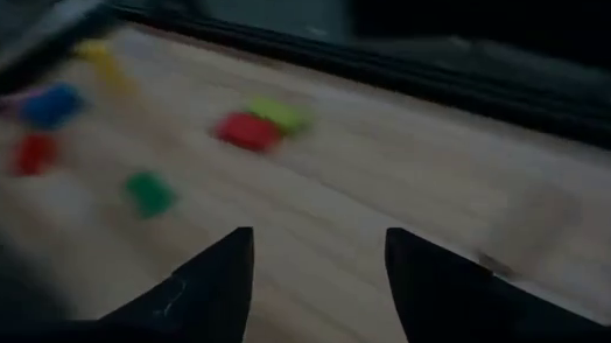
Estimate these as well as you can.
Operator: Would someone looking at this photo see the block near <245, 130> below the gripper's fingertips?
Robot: No.
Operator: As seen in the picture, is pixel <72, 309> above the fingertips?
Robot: No.
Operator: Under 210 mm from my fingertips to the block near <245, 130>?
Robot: No.
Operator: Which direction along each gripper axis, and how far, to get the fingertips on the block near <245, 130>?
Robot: Left: 51 mm, down: 33 mm and forward: 270 mm.
